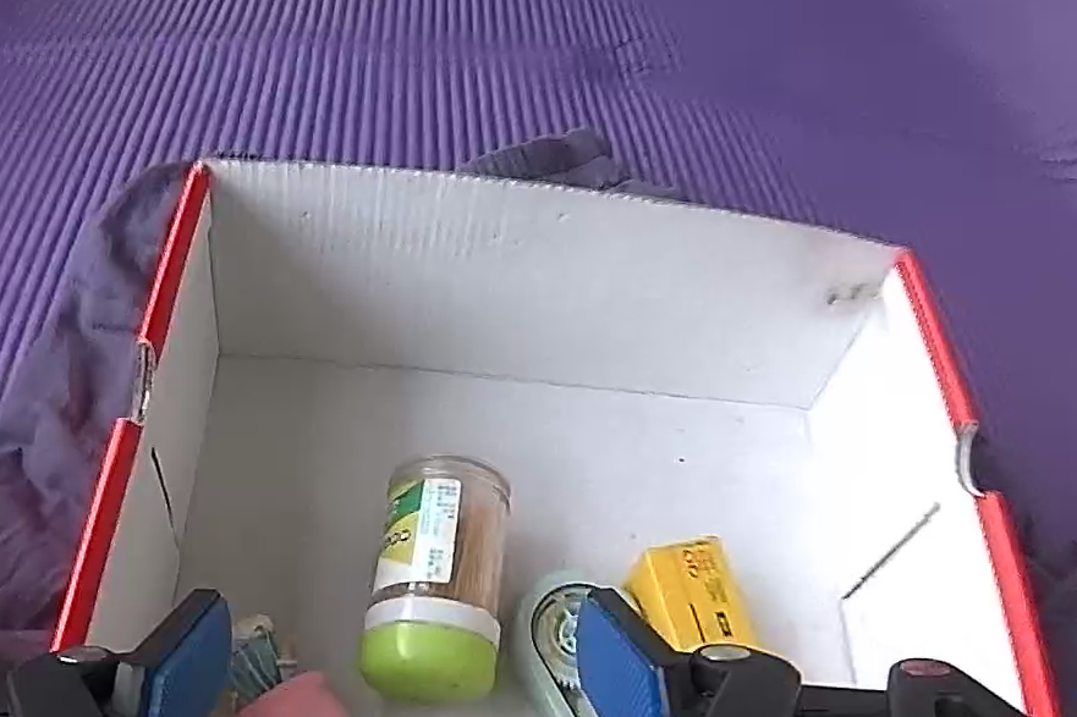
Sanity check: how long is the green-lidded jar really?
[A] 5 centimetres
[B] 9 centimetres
[B]
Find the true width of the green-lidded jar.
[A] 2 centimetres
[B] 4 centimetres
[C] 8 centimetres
[B]
